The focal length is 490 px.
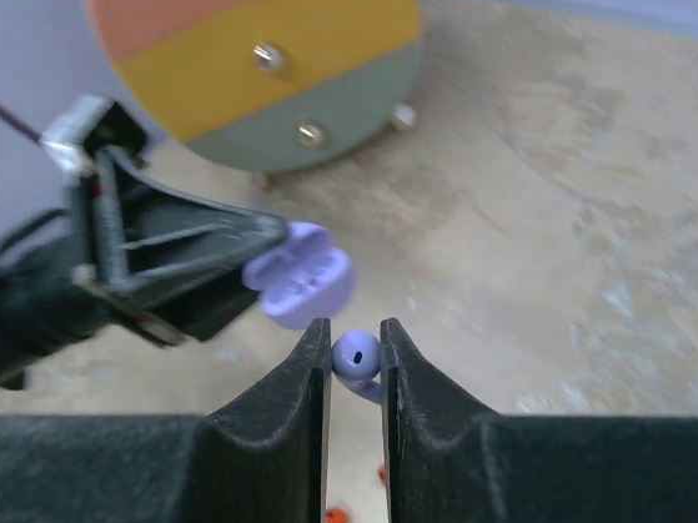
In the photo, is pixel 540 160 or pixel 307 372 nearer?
pixel 307 372

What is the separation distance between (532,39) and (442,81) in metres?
0.094

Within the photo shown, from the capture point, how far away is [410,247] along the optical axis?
0.396 metres

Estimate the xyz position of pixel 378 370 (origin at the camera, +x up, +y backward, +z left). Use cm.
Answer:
(-3.2, -14.4, -0.9)

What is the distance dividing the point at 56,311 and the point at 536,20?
1.606 ft

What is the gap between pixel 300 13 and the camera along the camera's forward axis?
0.349m

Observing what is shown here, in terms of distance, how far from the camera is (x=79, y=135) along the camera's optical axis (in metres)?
0.288

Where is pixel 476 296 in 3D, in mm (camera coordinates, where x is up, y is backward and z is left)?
(-25, -351, -92)

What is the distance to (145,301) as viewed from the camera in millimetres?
233

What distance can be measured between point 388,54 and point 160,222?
23.0cm

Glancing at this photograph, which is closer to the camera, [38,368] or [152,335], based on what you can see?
[152,335]

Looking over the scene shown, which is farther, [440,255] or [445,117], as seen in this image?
[445,117]

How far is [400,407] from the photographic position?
8.3 centimetres

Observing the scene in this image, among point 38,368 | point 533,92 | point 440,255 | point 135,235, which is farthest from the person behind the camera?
point 38,368

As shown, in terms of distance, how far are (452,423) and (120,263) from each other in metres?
0.200

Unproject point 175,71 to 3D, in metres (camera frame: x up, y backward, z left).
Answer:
(0.142, -0.373, 0.130)

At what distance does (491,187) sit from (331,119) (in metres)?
0.146

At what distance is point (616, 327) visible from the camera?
0.993ft

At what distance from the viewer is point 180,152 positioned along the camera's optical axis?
59.8 cm

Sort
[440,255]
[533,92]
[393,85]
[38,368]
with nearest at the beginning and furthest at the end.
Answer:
[440,255], [393,85], [533,92], [38,368]

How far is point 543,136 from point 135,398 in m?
0.411

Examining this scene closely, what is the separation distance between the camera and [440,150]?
0.440 meters

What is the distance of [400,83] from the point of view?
409mm
